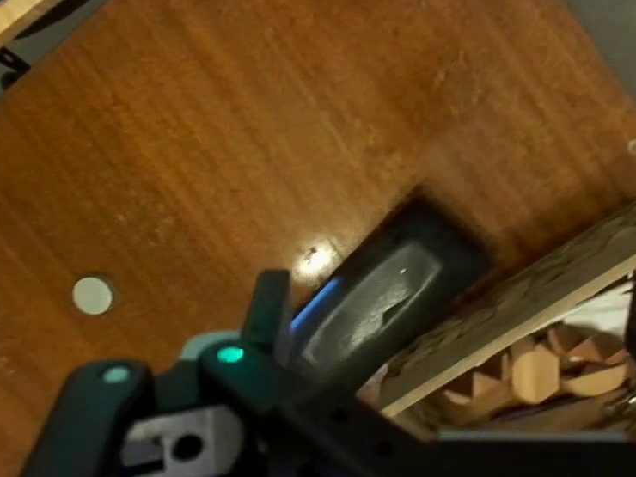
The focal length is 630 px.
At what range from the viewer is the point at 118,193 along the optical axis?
2.158 feet

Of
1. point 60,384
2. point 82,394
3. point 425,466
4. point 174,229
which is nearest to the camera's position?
point 425,466

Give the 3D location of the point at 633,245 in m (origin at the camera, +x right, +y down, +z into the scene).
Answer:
(0.267, 0.006, 0.525)

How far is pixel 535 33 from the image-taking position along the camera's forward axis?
0.577 meters

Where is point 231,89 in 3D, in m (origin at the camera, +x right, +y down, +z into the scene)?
(-0.084, -0.146, 0.619)

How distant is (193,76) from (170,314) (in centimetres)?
25.1

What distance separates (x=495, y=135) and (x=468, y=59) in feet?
0.250

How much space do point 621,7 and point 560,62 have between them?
3.097 ft

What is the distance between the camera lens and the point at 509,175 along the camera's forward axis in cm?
61.0

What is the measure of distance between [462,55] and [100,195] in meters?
0.391

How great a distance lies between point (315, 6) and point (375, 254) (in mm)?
245

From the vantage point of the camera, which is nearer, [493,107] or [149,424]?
[149,424]

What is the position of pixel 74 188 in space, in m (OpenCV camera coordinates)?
(-0.252, -0.052, 0.663)

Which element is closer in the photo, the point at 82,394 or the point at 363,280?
the point at 82,394

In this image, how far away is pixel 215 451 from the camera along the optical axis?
0.386ft

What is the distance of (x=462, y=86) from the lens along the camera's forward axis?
595mm

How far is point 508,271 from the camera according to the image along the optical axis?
24.94 inches

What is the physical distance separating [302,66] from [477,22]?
169 millimetres

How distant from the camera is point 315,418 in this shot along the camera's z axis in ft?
0.299

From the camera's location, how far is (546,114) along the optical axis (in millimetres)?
593

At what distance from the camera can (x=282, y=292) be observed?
143mm

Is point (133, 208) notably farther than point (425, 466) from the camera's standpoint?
Yes

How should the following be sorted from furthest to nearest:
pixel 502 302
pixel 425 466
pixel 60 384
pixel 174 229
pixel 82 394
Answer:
1. pixel 60 384
2. pixel 174 229
3. pixel 502 302
4. pixel 82 394
5. pixel 425 466
